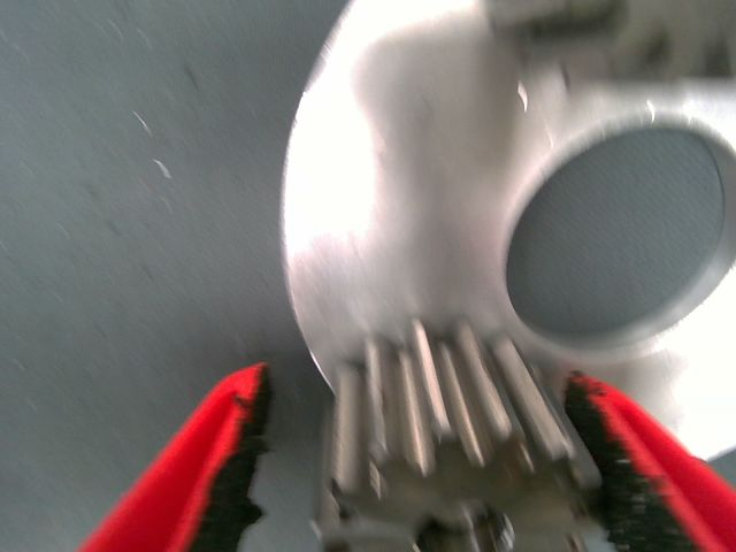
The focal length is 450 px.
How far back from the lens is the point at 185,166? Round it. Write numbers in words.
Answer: three inches
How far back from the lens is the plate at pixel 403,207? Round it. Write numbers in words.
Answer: three inches
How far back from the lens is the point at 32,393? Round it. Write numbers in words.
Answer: four inches
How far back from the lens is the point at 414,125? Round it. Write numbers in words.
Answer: three inches
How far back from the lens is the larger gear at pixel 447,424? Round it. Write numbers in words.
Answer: three inches
